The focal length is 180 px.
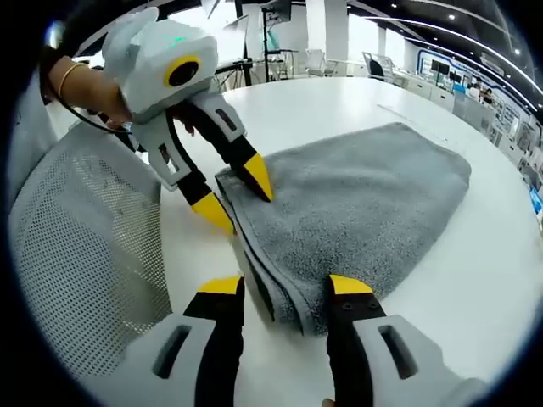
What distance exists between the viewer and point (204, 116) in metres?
0.134

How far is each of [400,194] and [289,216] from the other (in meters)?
0.123

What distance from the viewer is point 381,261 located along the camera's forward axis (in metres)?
0.116

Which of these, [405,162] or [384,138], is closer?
[405,162]

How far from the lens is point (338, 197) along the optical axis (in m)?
0.165

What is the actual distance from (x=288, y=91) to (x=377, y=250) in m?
0.553

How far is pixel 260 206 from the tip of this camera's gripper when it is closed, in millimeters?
67

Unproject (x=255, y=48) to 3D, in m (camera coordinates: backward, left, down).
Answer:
(-3.116, 0.588, -3.527)

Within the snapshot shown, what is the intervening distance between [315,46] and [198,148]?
15.236ft

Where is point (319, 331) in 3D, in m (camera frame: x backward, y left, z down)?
(-0.093, -0.026, 0.089)

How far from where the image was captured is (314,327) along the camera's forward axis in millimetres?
93

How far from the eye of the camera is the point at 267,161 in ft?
0.684

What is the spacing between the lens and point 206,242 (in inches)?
6.19

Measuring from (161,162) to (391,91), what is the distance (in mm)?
915

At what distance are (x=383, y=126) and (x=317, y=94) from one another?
0.940 ft

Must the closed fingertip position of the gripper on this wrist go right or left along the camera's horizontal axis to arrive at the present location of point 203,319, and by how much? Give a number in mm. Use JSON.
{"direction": "left", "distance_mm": 42}

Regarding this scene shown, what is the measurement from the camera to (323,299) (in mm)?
102

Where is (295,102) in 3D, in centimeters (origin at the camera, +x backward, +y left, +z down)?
(-42.2, -3.9, -25.1)

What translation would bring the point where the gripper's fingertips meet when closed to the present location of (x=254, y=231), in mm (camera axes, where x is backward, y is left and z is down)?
(-18, 33, -27)

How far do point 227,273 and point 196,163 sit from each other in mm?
186

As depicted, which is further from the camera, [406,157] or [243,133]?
[406,157]

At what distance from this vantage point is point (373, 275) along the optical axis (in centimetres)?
11.0

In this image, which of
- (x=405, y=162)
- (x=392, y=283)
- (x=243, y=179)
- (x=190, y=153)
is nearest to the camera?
(x=392, y=283)

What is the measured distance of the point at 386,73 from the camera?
71.59 inches

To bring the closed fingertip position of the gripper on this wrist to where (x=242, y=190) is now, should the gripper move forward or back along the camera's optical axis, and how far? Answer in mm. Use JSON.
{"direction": "forward", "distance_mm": 52}

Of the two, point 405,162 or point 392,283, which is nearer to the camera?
point 392,283

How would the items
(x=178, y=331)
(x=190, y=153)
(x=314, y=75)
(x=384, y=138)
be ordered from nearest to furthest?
(x=178, y=331), (x=384, y=138), (x=190, y=153), (x=314, y=75)
